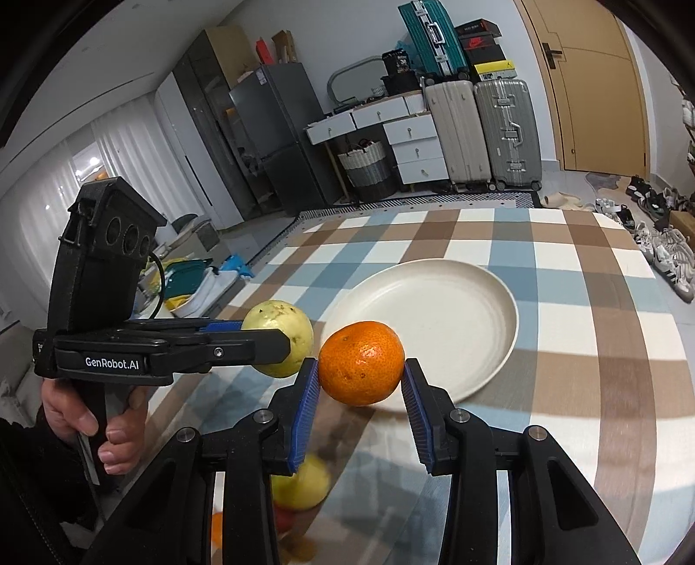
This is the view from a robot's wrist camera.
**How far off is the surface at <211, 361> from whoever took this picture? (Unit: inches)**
around 4.8in

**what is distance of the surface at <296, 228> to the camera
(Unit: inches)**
around 84.0in

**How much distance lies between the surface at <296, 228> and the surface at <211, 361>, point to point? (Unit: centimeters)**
around 215.9cm

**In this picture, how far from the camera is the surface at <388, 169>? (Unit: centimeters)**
around 184.9cm

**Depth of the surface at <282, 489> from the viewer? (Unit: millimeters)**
around 145mm

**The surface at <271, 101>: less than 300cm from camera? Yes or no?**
yes

